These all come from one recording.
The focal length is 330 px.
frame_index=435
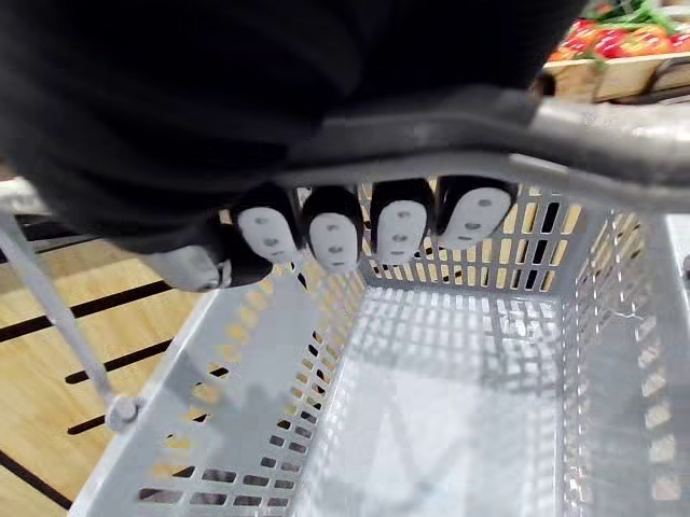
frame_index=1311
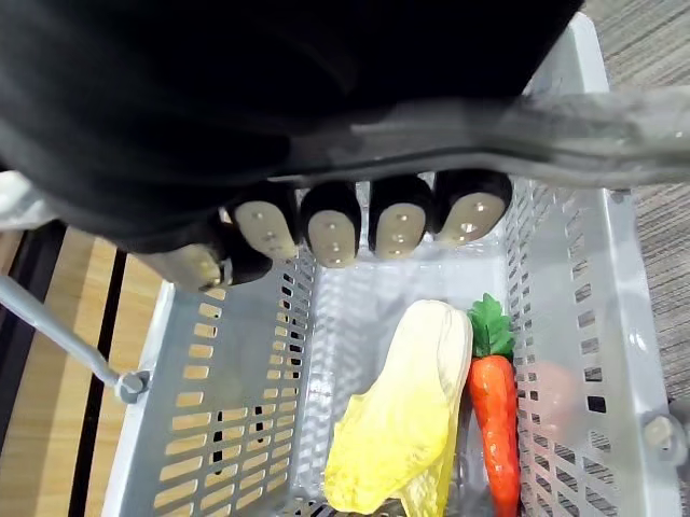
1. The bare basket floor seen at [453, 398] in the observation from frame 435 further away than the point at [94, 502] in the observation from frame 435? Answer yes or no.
Yes.
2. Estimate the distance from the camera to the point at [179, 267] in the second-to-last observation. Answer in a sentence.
That's 9.2cm.
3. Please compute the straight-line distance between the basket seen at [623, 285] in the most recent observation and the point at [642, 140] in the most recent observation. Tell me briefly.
roughly 7.0cm
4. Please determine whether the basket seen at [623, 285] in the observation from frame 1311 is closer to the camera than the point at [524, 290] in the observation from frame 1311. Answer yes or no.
Yes.
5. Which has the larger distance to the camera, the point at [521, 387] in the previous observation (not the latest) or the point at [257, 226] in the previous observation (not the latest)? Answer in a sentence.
My answer is the point at [521, 387] in the previous observation (not the latest).
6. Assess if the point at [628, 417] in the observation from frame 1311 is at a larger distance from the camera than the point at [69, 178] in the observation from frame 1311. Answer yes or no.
Yes.
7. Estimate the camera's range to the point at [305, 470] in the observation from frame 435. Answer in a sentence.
Its depth is about 30.9cm.
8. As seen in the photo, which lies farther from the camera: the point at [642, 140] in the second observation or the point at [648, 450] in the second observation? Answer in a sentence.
The point at [648, 450] in the second observation sits farther back.
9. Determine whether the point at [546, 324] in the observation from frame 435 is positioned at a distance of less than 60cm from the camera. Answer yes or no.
Yes.
